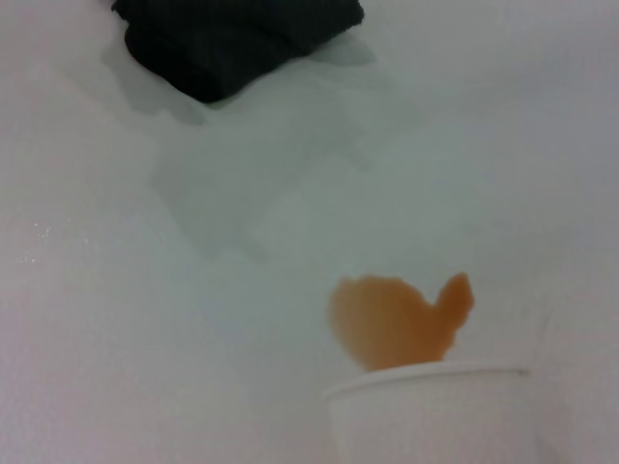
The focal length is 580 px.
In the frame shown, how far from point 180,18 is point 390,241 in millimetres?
170

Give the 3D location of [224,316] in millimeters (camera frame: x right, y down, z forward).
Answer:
(-39, 36, 255)

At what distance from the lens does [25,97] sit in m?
0.316

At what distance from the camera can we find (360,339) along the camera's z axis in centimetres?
25.2

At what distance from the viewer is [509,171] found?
11.81 inches

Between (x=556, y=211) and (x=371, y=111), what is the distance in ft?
0.352

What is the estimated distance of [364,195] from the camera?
29.0 centimetres

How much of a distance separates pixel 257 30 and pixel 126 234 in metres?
0.134

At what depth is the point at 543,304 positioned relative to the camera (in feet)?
0.862

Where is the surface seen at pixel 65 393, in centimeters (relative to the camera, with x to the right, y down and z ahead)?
(-10.0, 6.4, 23.6)

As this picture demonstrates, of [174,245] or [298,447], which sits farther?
[174,245]

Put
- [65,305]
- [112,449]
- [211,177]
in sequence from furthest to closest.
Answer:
[211,177] → [65,305] → [112,449]

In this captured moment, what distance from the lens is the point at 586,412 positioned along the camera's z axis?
0.239 meters

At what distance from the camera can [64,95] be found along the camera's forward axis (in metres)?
0.317

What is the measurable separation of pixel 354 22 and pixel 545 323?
17.9 centimetres

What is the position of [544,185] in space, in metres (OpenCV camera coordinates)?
(0.115, -0.025, 0.296)

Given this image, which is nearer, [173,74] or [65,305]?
[65,305]

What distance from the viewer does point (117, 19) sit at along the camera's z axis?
0.348 metres

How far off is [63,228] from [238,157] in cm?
9.0

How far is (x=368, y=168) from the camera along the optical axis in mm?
298

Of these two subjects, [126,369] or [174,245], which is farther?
[174,245]

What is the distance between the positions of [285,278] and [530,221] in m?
0.122

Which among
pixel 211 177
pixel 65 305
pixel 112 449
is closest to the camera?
pixel 112 449
